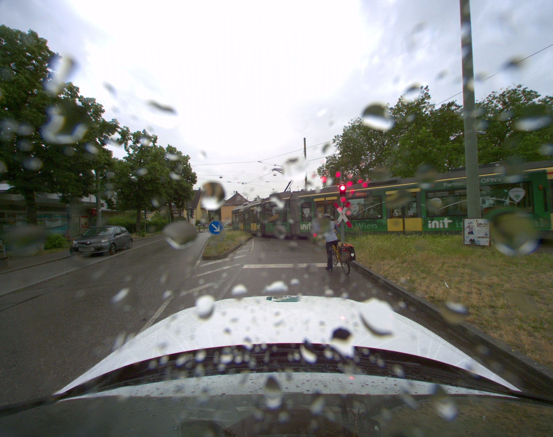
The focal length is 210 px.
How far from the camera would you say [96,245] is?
10.4 m

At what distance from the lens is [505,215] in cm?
848

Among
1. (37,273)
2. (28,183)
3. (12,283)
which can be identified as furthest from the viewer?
(28,183)

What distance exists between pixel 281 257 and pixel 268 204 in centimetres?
900

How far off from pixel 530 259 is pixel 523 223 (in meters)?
4.29

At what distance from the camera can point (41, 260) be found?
949 cm

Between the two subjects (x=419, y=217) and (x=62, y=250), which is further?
(x=62, y=250)

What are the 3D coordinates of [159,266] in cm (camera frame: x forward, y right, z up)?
(747, -438, -177)

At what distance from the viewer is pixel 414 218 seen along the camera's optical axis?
10356mm

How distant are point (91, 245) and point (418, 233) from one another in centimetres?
1617

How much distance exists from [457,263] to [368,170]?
92.3 ft

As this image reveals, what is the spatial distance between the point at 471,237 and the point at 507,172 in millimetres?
4236

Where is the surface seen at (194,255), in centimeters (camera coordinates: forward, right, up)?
(852, -352, -157)

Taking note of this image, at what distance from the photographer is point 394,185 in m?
10.9

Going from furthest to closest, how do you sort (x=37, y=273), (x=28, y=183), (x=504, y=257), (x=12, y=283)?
(x=28, y=183)
(x=37, y=273)
(x=12, y=283)
(x=504, y=257)

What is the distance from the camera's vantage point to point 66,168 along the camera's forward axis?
1360 centimetres

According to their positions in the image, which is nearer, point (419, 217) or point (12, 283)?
point (12, 283)

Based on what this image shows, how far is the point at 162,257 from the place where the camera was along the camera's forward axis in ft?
30.8

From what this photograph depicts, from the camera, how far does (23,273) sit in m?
7.25

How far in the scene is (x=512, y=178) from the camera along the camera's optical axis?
840 cm

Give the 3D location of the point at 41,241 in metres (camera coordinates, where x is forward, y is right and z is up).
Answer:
(11.55, -13.35, -1.34)

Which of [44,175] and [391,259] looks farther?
[44,175]

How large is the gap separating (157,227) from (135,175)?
15.3m
